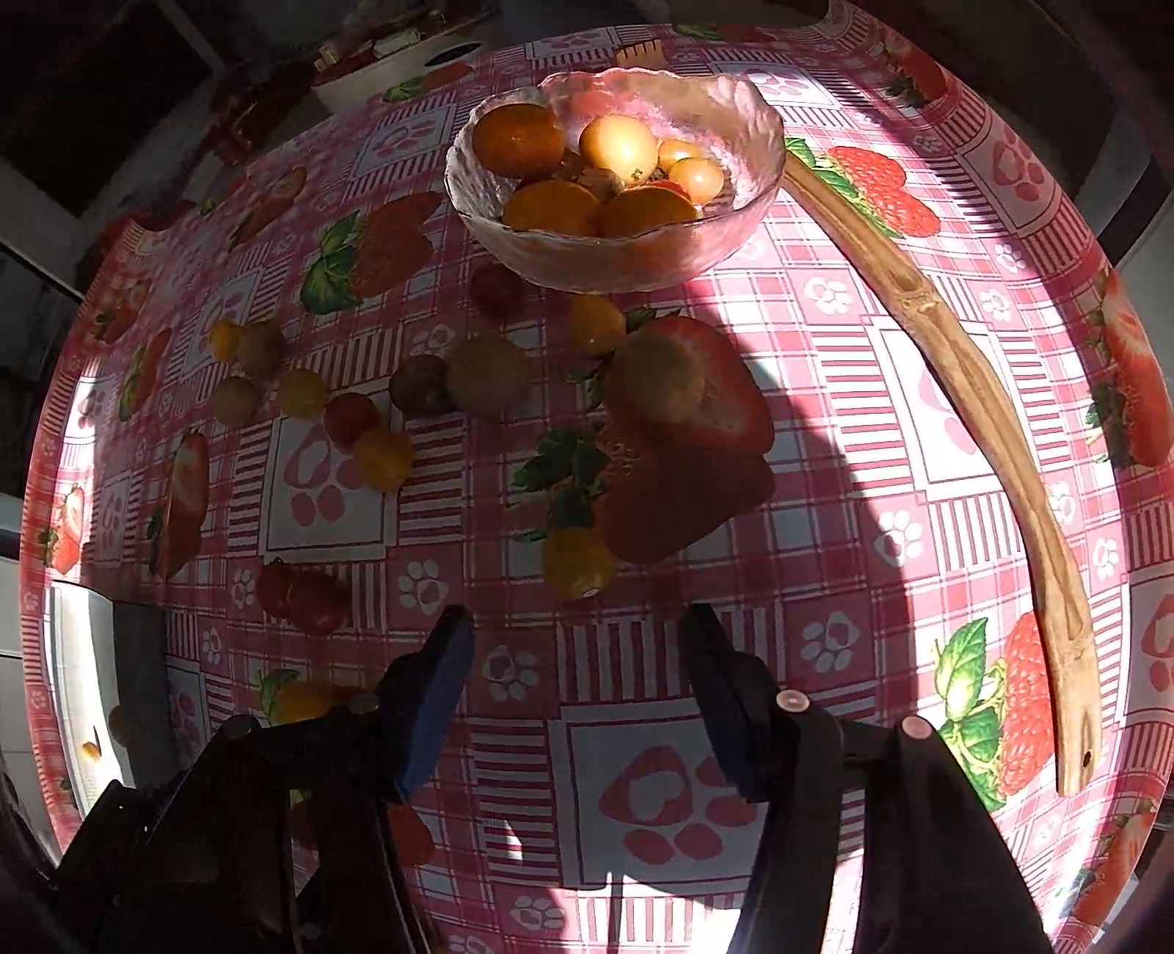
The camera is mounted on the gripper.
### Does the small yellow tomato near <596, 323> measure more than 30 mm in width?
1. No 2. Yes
1.

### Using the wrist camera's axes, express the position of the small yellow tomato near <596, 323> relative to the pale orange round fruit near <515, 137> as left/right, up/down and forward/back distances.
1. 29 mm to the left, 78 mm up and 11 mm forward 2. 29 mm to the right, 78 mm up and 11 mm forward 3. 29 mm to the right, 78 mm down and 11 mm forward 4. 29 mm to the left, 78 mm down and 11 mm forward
3.

